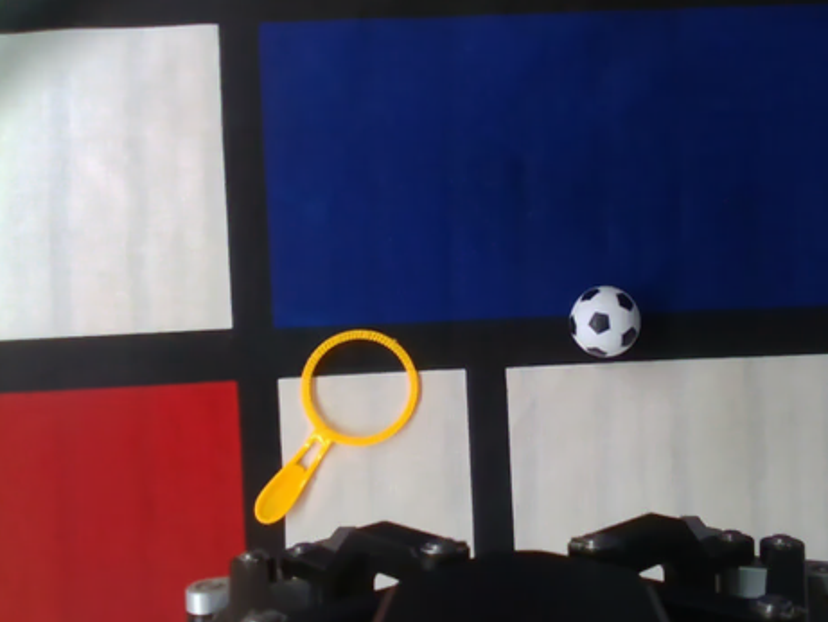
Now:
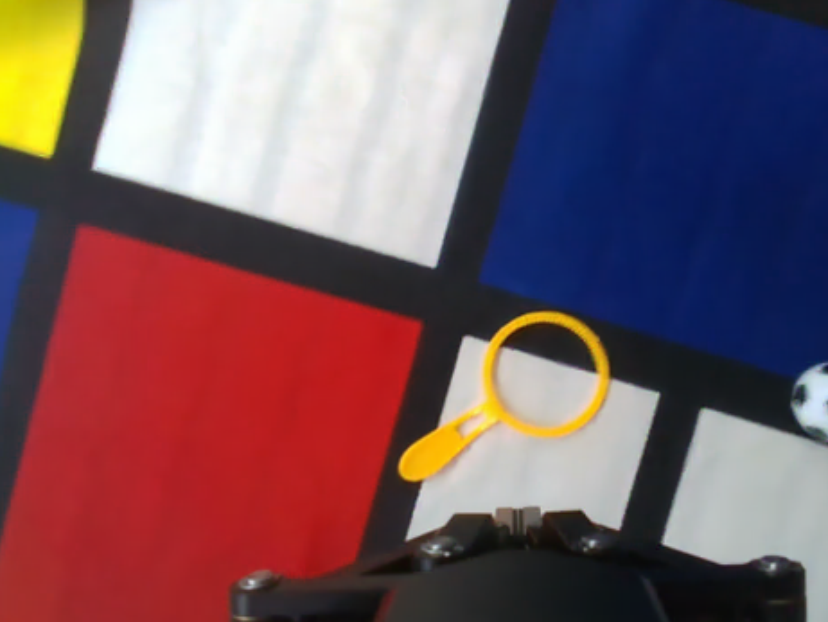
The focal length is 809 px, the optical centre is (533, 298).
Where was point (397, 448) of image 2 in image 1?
[250, 498]
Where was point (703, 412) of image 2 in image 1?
[508, 372]
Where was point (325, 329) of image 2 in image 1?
[154, 414]
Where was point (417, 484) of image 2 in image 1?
[280, 522]
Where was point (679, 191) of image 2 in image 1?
[420, 190]
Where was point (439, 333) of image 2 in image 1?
[254, 385]
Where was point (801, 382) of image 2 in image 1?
[572, 314]
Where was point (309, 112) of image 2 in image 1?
[79, 231]
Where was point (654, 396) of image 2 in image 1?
[461, 373]
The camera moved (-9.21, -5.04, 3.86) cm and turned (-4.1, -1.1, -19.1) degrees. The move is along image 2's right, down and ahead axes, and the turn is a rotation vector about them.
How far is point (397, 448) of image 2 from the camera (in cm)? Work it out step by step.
Same point in image 1: (250, 498)
Lens distortion: small
Without the rotation = (250, 498) rotated by (4.1, 1.1, 19.1) degrees = (231, 339)
Disparity in x = 231 − 397 = -166 px
Pixels from centre = 231 − 533 = -302 px
Depth = (focal length × move right − pixels from centre × move ahead) / disparity = (809 × (-9.21) − (-302) × 3.86) / (-166) = (-7450.89 − (-1165.72)) / (-166) = -6285.17 / (-166) = 37.9 cm
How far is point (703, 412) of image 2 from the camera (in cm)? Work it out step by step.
Same point in image 1: (508, 372)
Lens distortion: small
Without the rotation = (508, 372) rotated by (4.1, 1.1, 19.1) degrees = (510, 305)
Disparity in x = 510 − 703 = -193 px
Pixels from centre = 510 − 533 = -23 px
Depth = (focal length × move right − pixels from centre × move ahead) / disparity = (809 × (-9.21) − (-23) × 3.86) / (-193) = (-7450.89 − (-88.78)) / (-193) = -7362.11 / (-193) = 38.1 cm
